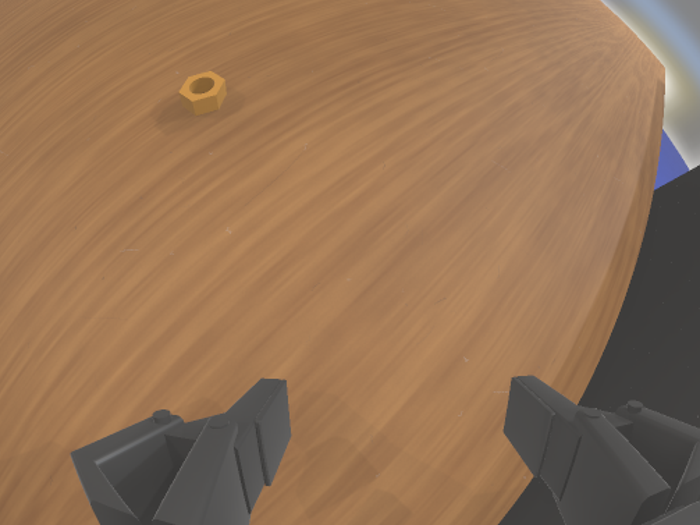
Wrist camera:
Please tell me the depth of the nut at 203,85 as seen from the camera. I need it in cm.
13.7 cm
Depth reading at the surface at 507,386, in cm?
12.4 cm
Estimate how far from the lens the surface at 692,311 is. I need it in cm.
32.8 cm
I want to know how far the surface at 118,32 is from the camera. I need it in cm.
14.9 cm
How far off is the surface at 565,371 from the nut at 203,85, in cm?
22.4 cm
